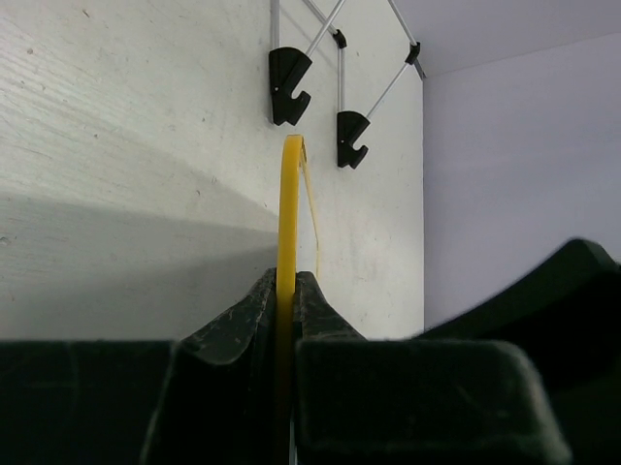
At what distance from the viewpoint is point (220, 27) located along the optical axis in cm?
30.2

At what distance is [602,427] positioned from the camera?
10.3 cm

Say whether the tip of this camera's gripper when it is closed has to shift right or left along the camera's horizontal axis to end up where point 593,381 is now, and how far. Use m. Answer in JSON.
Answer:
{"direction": "right", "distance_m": 0.103}

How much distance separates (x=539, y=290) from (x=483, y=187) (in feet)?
2.562

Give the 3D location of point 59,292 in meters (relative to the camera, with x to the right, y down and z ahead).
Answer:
(-0.123, 0.028, 0.191)

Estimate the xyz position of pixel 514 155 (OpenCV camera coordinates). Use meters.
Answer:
(0.461, -0.176, 0.823)

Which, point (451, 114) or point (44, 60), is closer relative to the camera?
point (44, 60)

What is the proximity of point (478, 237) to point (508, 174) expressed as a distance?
0.151m

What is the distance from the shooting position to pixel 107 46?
8.61 inches

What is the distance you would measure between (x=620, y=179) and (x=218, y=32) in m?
0.800

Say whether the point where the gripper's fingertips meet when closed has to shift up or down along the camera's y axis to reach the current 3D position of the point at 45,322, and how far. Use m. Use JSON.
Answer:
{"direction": "down", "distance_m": 0.025}

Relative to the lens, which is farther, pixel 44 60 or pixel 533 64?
pixel 533 64

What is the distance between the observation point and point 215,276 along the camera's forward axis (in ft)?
0.943

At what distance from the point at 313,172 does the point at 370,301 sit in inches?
8.94

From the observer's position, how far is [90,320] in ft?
0.670

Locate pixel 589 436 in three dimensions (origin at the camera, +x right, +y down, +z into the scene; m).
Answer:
(0.078, 0.055, 0.103)

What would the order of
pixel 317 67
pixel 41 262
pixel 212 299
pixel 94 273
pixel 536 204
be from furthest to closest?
pixel 536 204
pixel 317 67
pixel 212 299
pixel 94 273
pixel 41 262

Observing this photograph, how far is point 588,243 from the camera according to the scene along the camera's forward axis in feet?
0.450

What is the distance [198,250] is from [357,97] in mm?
374

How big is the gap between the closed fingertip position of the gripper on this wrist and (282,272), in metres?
0.032

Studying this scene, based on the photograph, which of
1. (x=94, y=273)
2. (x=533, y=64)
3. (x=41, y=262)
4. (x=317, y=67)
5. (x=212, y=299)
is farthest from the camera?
(x=533, y=64)

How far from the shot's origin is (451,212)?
2.842 feet

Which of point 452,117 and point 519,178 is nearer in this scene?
point 519,178

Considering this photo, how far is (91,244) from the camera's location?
207 mm

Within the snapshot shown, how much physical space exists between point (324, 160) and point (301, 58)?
0.131m

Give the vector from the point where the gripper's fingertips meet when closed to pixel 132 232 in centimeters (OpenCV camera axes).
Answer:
(-9.7, -1.9, 7.9)

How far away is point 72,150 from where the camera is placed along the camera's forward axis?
0.654 feet
